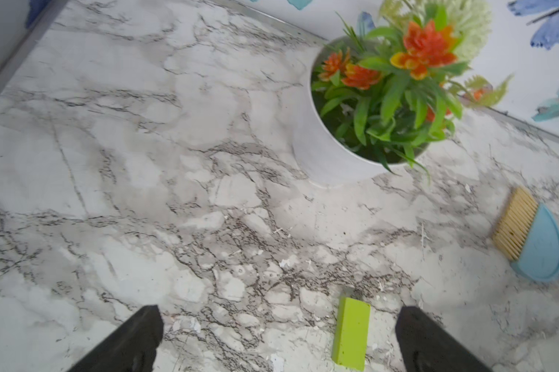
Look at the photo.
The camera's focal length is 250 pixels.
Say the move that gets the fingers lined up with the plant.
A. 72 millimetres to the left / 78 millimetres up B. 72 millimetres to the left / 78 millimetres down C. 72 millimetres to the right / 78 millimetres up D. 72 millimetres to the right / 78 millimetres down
C. 72 millimetres to the right / 78 millimetres up
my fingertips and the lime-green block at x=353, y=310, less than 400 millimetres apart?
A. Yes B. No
A. Yes
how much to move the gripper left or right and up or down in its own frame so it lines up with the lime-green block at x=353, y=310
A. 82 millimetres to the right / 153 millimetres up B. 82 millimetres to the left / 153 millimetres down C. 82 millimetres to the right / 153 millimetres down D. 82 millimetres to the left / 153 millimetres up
C. 82 millimetres to the right / 153 millimetres down
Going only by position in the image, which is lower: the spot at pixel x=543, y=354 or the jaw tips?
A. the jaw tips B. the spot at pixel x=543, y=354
B. the spot at pixel x=543, y=354
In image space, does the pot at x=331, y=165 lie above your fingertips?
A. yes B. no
A. yes
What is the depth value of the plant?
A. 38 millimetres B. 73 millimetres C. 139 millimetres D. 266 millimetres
C. 139 millimetres
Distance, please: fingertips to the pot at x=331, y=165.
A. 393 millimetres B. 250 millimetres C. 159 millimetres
C. 159 millimetres
